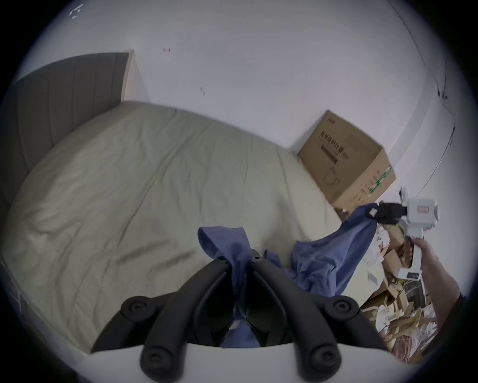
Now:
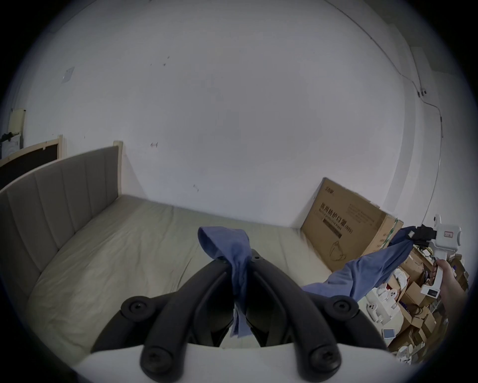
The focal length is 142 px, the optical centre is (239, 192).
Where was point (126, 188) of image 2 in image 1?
[129, 94]
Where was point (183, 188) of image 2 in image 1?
[189, 91]
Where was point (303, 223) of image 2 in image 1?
[301, 148]
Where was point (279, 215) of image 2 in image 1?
[279, 134]
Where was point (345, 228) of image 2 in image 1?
[342, 155]
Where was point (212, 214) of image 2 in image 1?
[214, 119]
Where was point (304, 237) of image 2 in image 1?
[301, 163]
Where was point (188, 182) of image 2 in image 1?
[195, 86]
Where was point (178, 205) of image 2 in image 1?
[181, 108]
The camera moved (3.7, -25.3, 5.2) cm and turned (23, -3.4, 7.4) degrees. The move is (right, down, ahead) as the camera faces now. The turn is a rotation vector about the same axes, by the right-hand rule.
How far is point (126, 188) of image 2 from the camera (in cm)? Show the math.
Match in image 1: (129, 94)
Lens distortion: too large to triangulate
Estimated depth ≈ 84.1 cm
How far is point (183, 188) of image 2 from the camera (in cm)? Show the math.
Match in image 1: (189, 91)
Lens distortion: too large to triangulate
Estimated depth ≈ 91.6 cm
